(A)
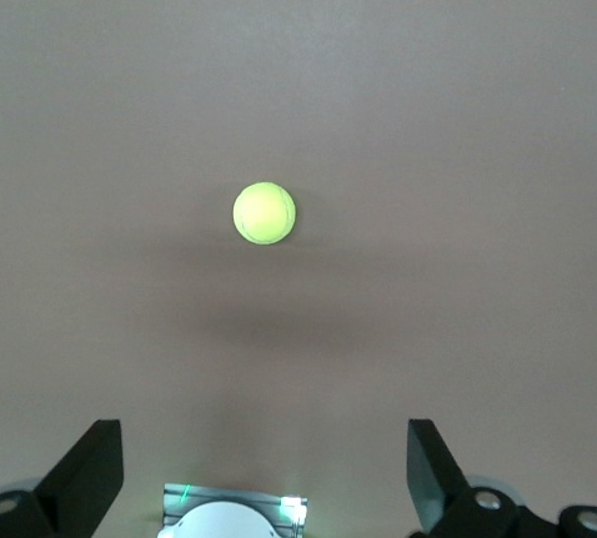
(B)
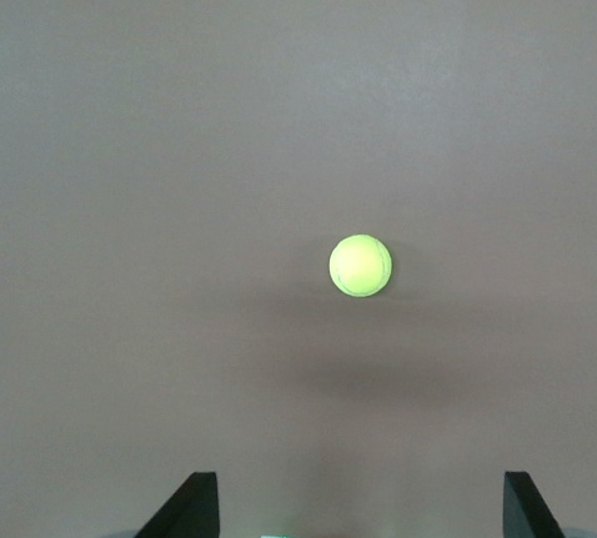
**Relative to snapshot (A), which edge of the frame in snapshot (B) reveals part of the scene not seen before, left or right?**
left

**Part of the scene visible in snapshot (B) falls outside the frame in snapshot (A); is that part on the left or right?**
left

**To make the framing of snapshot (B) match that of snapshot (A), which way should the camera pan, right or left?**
right

